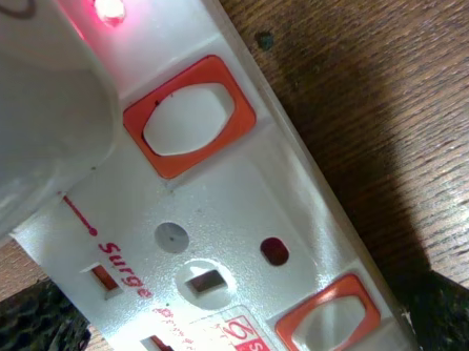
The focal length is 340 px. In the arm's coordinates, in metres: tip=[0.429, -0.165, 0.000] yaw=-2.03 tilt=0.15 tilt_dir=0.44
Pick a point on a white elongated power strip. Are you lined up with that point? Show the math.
White elongated power strip: at (198, 246)
Spot straight below the gripper: (253, 286)
Gap right in the picture ≈ -0.009 m
Gap up in the picture ≈ 0.023 m
Picture right, in the arm's axes = (cos(yaw), sin(yaw)) = (cos(-2.03), sin(-2.03)) = (-0.443, -0.896)
Picture up, in the arm's axes = (-sin(yaw), cos(yaw)) = (0.896, -0.443)
Move = gap right × picture right + gap up × picture up = -0.009 × (-0.443, -0.896) + 0.023 × (0.896, -0.443) = (0.025, -0.002) m
Target = tip + move = (0.429, -0.165) + (0.025, -0.002) = (0.454, -0.167) m
Distance to move = √(0.025² + (-0.002)²) = 0.025 m
Lined up (within 0.02 m)? 0.025 ≥ 0.02, so no
